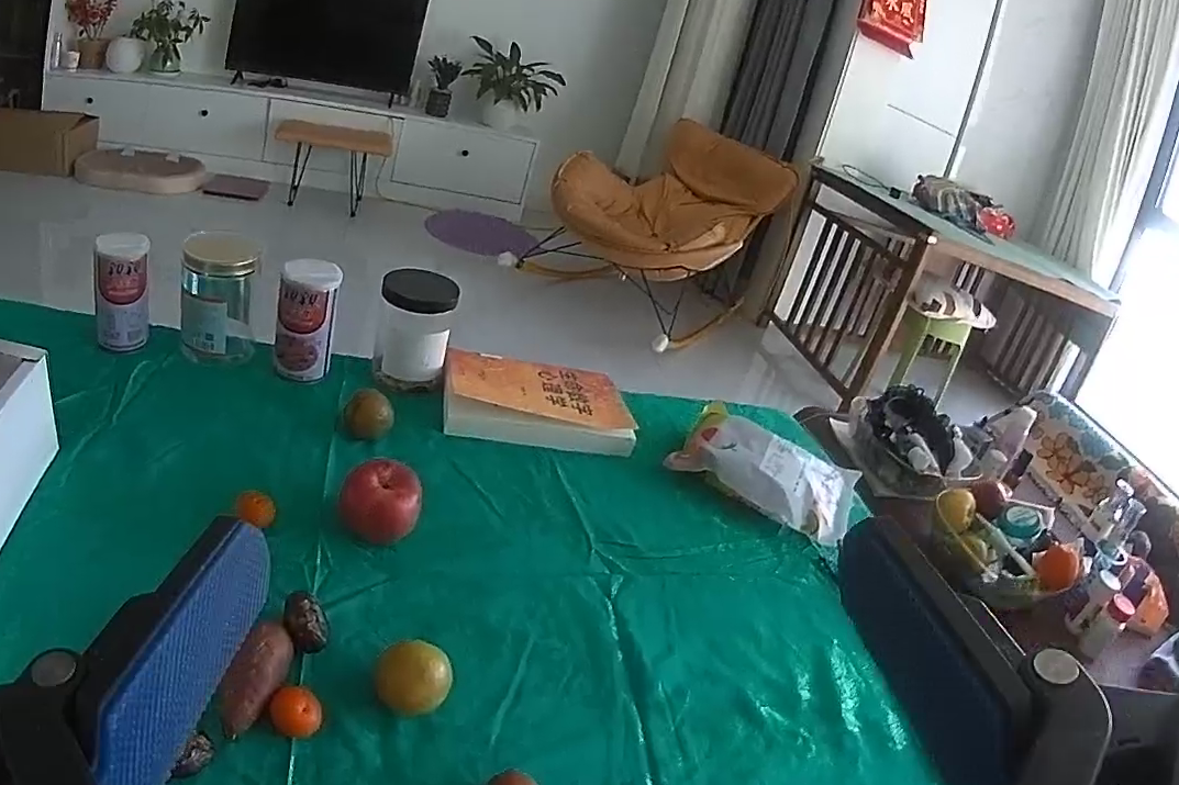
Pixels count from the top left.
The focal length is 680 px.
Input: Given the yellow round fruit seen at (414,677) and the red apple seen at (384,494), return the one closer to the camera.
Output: The yellow round fruit
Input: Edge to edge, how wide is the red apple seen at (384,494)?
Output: Approx. 6.7 centimetres
